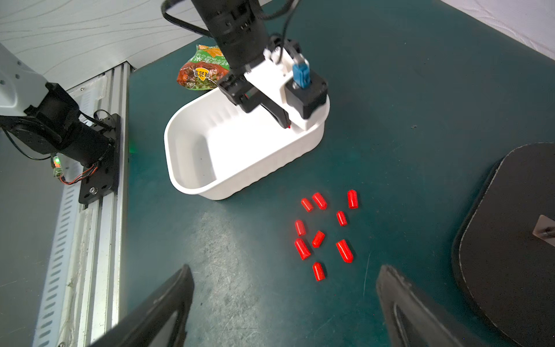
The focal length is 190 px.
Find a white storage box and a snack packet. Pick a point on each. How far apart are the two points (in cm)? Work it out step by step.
White storage box: at (226, 146), depth ≈ 36.8 cm
Snack packet: at (207, 66), depth ≈ 40.4 cm
Offset in the image plane ≈ 16.6 cm
Depth offset = 40.4 − 36.8 = 3.6 cm
Straight-line distance = √(offset in the image plane² + depth offset²) = √(16.6² + 3.6²) = 17.0 cm
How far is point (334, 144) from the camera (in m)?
0.33
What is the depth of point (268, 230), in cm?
28.5
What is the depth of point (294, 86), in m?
0.20
